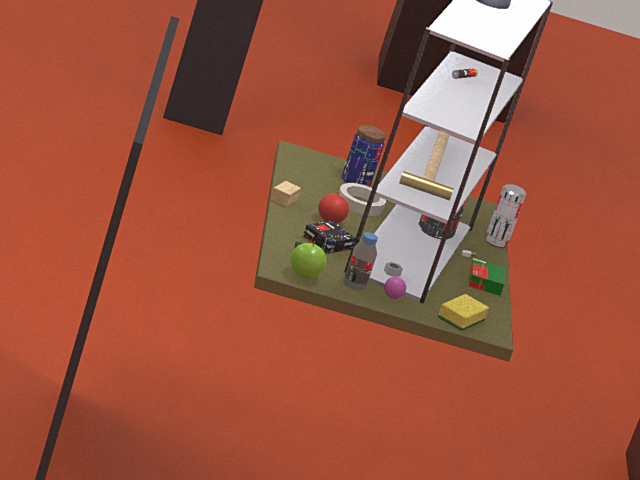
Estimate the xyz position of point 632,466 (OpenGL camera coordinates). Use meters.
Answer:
(0.795, -0.576, -6.489)

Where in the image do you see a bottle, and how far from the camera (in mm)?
(361,263), 5141 mm

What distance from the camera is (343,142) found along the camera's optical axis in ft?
26.120

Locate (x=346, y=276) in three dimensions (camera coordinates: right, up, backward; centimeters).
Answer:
(5.4, -7.4, -516.9)

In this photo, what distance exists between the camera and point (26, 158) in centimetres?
716.1

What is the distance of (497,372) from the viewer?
682.6cm

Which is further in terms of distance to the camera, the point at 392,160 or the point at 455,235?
the point at 392,160

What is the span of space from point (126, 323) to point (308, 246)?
1416mm

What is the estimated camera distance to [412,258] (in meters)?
5.368

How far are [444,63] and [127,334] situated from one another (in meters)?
1.384

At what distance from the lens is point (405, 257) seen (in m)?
5.362

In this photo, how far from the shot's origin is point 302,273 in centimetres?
512.4

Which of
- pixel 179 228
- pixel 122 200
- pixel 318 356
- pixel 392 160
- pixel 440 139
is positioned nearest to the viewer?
pixel 122 200

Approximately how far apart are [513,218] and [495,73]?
0.328 meters

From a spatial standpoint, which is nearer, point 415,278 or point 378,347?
point 415,278

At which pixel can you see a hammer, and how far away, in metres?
[430, 172], 5.262 metres

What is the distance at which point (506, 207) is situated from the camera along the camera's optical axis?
217.80 inches

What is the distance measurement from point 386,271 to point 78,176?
2078 millimetres

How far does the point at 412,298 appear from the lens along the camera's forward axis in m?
5.210
